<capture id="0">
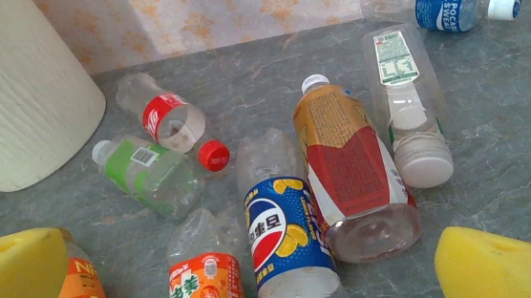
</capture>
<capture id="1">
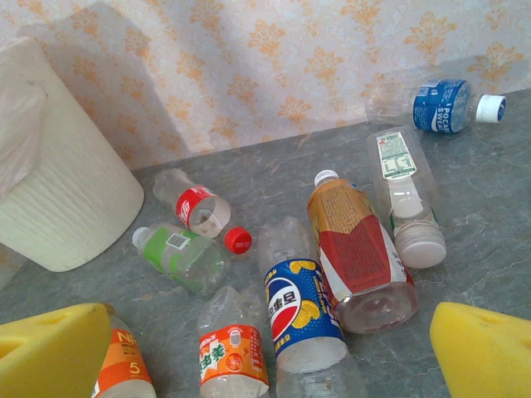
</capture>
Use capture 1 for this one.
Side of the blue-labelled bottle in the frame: right.
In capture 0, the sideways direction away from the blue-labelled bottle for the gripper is left.
